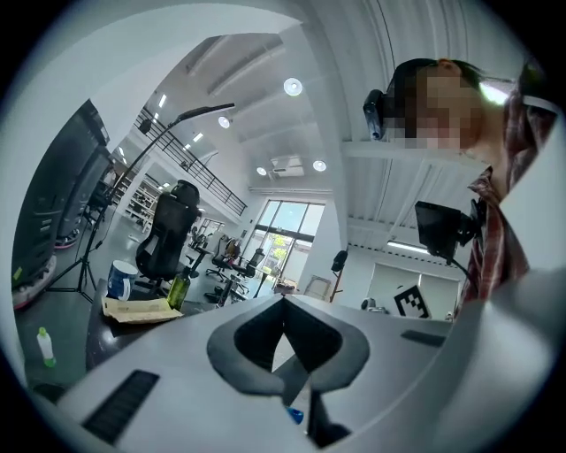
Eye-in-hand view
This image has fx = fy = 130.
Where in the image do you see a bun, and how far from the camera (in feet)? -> I can't tell, because I don't see any bun.
